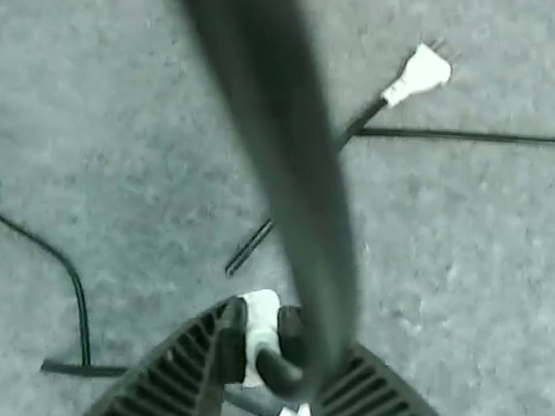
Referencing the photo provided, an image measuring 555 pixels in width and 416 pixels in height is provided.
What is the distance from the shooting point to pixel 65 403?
265 mm

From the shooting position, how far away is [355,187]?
0.29 metres

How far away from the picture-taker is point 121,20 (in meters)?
0.35

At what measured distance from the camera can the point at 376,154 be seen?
0.29m

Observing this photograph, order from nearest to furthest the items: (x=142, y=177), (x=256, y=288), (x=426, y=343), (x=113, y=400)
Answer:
1. (x=113, y=400)
2. (x=426, y=343)
3. (x=256, y=288)
4. (x=142, y=177)

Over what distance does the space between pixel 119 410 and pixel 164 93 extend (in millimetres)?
257

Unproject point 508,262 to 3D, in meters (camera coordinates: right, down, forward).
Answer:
(0.114, 0.027, 0.260)

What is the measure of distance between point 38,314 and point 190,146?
4.67 inches

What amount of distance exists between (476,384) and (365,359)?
0.17 m

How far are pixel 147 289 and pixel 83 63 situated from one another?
0.504 ft

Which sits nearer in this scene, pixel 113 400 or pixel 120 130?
pixel 113 400

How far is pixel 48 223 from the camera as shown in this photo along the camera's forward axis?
301 millimetres

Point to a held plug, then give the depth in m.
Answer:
(259, 322), 0.126 m

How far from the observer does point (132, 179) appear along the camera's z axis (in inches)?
11.96

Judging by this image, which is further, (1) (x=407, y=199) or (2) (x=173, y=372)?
(1) (x=407, y=199)

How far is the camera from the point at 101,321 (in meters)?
0.28

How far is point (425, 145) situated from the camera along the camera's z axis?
11.38 inches

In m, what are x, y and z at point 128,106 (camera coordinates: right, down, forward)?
(-0.088, -0.060, 0.322)
